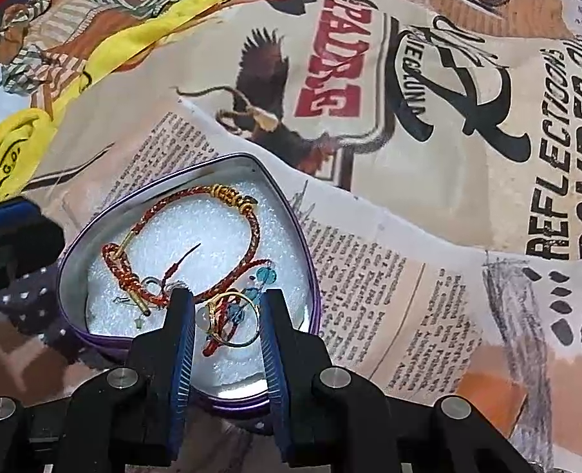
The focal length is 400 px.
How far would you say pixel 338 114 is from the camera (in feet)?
0.714

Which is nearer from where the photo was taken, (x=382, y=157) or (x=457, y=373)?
(x=457, y=373)

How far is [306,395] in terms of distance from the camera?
0.081 m

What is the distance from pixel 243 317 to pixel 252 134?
111 mm

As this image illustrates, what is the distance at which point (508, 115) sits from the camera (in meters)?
0.210

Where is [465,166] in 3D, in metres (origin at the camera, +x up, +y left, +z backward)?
(0.035, -0.096, -0.199)

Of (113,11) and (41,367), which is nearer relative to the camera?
(41,367)

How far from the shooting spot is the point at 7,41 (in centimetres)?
54.9

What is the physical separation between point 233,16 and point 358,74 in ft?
0.311

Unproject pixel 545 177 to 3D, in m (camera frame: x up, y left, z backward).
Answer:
(0.029, -0.149, -0.194)

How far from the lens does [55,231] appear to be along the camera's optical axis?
0.382ft

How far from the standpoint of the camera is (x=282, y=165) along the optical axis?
206 mm

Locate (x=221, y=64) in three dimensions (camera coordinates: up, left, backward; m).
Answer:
(0.102, 0.039, -0.218)

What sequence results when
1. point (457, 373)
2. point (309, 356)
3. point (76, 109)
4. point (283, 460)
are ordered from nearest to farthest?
point (283, 460)
point (309, 356)
point (457, 373)
point (76, 109)

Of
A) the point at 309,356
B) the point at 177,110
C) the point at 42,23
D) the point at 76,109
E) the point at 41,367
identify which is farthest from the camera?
the point at 42,23

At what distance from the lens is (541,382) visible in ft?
0.366

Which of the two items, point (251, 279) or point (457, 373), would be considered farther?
point (251, 279)

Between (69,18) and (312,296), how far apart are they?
736 mm

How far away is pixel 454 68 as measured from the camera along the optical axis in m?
0.227

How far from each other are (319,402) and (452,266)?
0.121 metres

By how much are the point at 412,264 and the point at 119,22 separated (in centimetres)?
66.3

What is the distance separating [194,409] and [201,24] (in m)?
0.238

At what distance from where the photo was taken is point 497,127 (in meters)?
0.207
